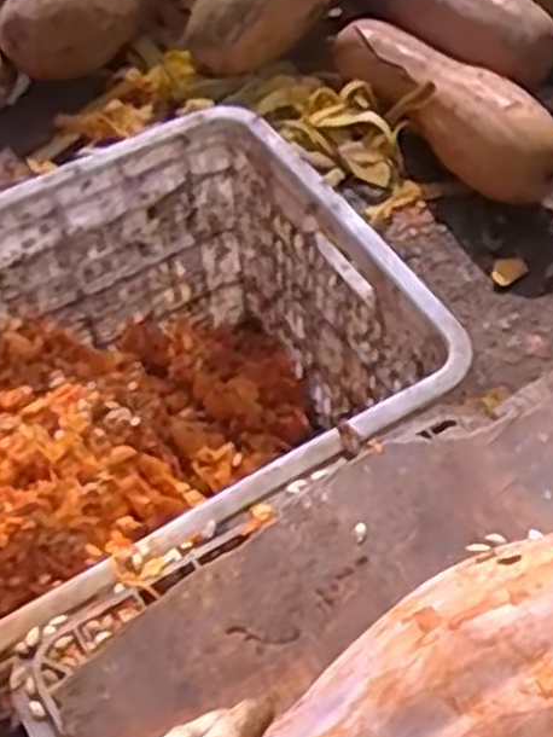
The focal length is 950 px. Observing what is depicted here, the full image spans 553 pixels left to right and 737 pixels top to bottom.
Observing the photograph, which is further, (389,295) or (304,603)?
(389,295)

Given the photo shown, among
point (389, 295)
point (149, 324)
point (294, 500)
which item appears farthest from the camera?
point (149, 324)

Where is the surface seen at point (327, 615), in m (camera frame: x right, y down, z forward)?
(0.031, 0.144, 0.549)

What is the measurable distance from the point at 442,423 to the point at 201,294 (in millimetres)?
405

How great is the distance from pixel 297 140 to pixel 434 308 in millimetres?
518

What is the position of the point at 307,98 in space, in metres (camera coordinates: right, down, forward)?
(0.042, -0.335, 1.205)

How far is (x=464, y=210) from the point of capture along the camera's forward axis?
1140 millimetres

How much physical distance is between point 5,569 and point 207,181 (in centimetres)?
37.2

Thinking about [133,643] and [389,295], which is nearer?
[133,643]

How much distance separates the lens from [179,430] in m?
0.870

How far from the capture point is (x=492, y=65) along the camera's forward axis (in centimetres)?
115.7

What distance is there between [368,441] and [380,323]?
0.543 ft

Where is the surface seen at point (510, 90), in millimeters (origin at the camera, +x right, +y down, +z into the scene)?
(270, -319, 1083)

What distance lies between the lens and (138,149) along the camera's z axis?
2.656 ft

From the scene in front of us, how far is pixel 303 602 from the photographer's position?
21.77 inches

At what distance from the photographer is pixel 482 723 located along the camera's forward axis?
1.130ft

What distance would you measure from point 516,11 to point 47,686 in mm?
936

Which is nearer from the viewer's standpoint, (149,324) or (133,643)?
(133,643)

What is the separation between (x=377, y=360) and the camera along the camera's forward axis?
0.813 metres

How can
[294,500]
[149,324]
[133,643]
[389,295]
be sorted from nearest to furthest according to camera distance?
1. [133,643]
2. [294,500]
3. [389,295]
4. [149,324]

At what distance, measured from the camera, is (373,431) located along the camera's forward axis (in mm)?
645

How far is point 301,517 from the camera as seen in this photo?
580mm

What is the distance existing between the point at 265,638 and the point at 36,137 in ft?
2.769
